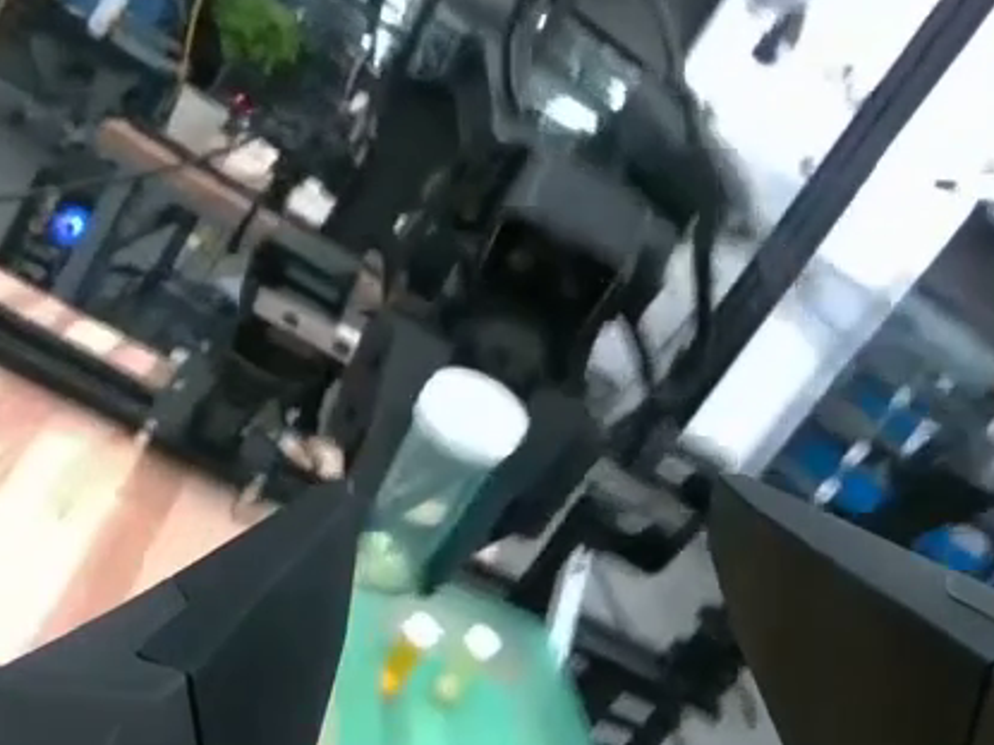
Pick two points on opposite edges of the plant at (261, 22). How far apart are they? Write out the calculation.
Real span ≈ 20.2 cm
Endpoints: (218, 32), (293, 15)
Apparent span = sqrt((293 - 218)^2 + (32 - 15)^2) = 77 px
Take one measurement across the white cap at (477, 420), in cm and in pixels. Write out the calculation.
Real span ≈ 2.8 cm
Endpoints: (426, 382), (513, 447)
Apparent span = sqrt((513 - 426)^2 + (447 - 382)^2) = 109 px
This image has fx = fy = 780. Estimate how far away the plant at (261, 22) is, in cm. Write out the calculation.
Distance from the camera = focal length * real span / apparent span = 780 * 20.2 / 77 = 204.6 cm
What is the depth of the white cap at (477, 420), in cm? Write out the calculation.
Distance from the camera = focal length * real span / apparent span = 780 * 2.8 / 109 = 20.0 cm
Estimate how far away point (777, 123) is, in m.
4.065
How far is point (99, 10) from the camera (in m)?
3.447
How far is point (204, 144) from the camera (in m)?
2.069
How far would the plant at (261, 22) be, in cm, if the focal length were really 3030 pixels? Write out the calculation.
Distance from the camera = focal length * real span / apparent span = 3030 * 20.2 / 77 = 794.9 cm
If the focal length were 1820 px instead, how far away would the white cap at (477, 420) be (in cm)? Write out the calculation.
Distance from the camera = focal length * real span / apparent span = 1820 * 2.8 / 109 = 46.8 cm
